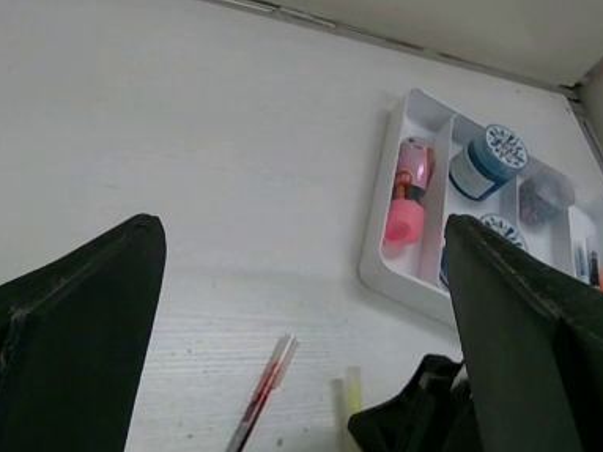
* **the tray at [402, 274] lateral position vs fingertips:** 75 mm to the right
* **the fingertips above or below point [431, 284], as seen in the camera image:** above
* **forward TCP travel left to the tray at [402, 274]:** 192 mm
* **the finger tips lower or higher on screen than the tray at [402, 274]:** higher
